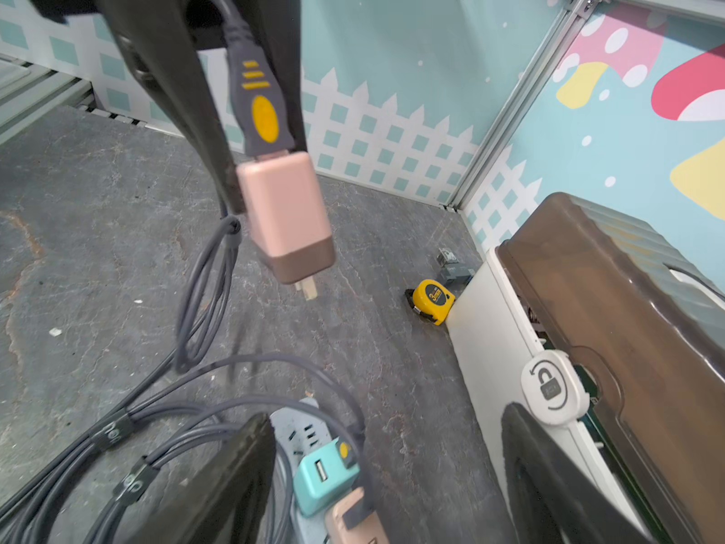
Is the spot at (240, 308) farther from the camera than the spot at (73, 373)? yes
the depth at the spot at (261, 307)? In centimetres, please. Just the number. 36.0
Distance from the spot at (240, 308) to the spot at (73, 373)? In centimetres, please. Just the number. 13.7
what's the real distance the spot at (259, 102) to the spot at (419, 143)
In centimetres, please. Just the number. 58.9
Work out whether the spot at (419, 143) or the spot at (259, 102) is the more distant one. spot at (419, 143)
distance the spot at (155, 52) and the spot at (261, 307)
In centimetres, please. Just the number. 28.3
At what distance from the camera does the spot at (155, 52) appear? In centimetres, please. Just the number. 10.1
